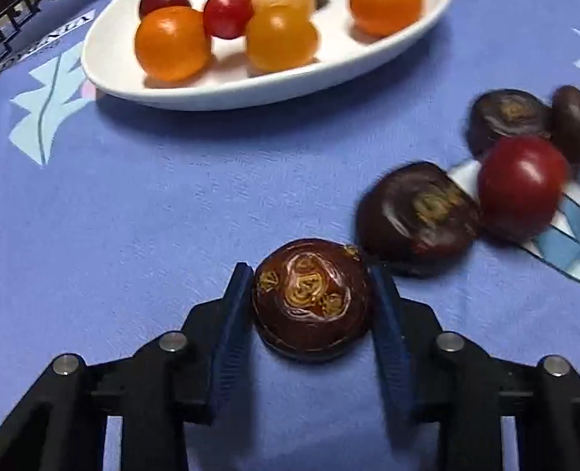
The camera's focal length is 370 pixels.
Q1. So how far away from us is the spot at (x=393, y=96) in this picture?
A1. 6.8 inches

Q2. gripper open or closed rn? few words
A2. partly open, around an object

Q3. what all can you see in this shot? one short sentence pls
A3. A white dish of orange and red fruit, several dark round fruits, one dark red fruit, a blue patterned cloth and black gripper fingers.

Q4. How far is the white oval plate at pixel (x=343, y=60) away from the spot at (x=393, y=96)?
A4. 1.9 inches

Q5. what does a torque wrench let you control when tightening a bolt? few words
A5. how much torque is applied

Q6. How much extra distance from the camera does the white oval plate at pixel (x=343, y=60) have compared with the dark brown mangosteen at pixel (x=311, y=298)?
A6. 1.1 inches

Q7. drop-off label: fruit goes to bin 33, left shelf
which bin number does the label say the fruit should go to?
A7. The label says bin 33.

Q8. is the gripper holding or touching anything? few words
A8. a dark brown round fruit

Q9. how far apart the spot at (x=576, y=22) and the dark brown mangosteen at pixel (x=311, y=298)
A9. 12.0 inches

